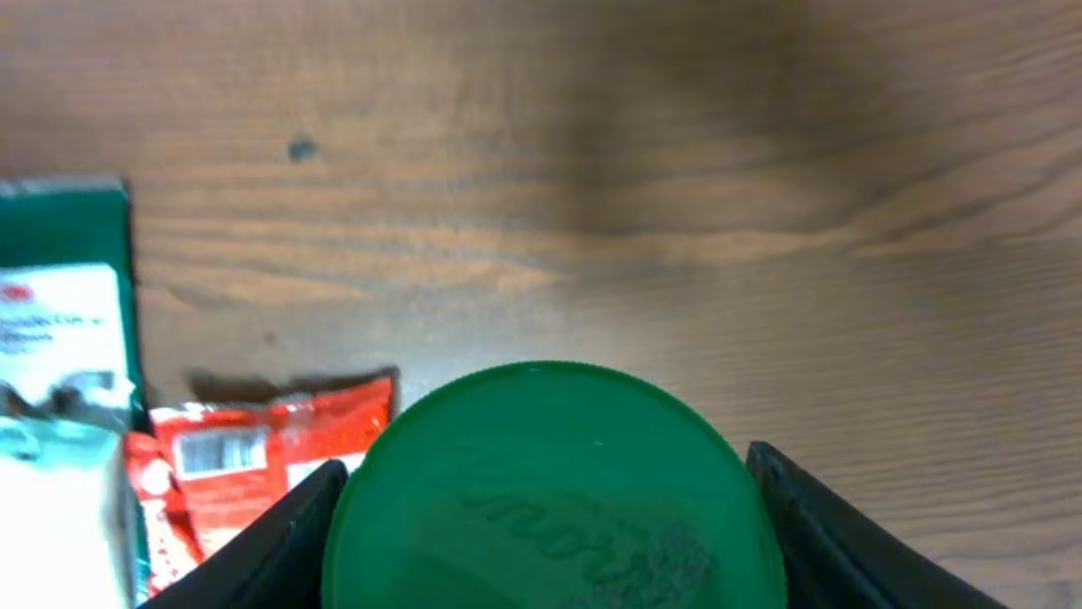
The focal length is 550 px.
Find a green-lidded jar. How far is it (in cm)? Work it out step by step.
Pixel: (550, 491)
Edges: (347, 485), (753, 485)
Apparent size = 753 - 347 = 406 px
Actual size ≈ 5.1 cm
Distance = focal length * actual size / apparent size = 550 * 5.1 / 406 = 6.9 cm
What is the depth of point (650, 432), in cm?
7.0
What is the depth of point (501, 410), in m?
0.070
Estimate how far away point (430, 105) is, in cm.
27.4
